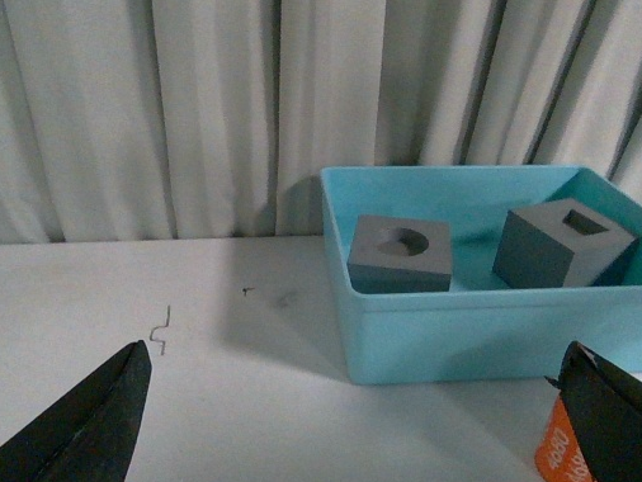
camera-to-spot at (x=48, y=126) distance: 52.5 cm.
more distant of the spot at (x=339, y=354) / the spot at (x=155, y=471): The spot at (x=339, y=354).
3D distance between the spot at (x=572, y=185) and the spot at (x=48, y=126): 60.0 cm.
the spot at (x=232, y=47) depth estimate: 50.6 cm.
